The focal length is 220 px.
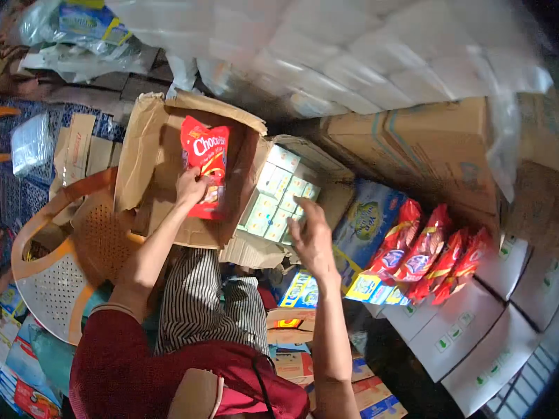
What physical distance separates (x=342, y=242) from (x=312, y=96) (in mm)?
496

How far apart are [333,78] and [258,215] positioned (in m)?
0.52

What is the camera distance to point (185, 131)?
0.45m

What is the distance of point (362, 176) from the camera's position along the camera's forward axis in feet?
2.34

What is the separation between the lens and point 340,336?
0.30 metres

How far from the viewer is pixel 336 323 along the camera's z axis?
12.14 inches

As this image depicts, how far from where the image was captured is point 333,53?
0.877 feet

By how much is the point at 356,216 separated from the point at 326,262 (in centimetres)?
44.1

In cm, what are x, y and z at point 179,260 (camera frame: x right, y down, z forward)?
(-27.8, 14.4, 54.4)

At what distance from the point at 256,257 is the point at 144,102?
62.6 centimetres

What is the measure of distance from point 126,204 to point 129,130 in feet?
0.70

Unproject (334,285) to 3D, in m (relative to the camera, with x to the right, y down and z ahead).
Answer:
(0.090, 0.122, 0.325)

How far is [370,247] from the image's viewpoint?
628 mm

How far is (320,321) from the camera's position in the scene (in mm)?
323

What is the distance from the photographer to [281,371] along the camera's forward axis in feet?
3.55

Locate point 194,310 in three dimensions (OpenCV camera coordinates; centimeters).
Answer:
(-19.9, 24.3, 44.5)

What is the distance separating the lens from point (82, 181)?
1.888 ft
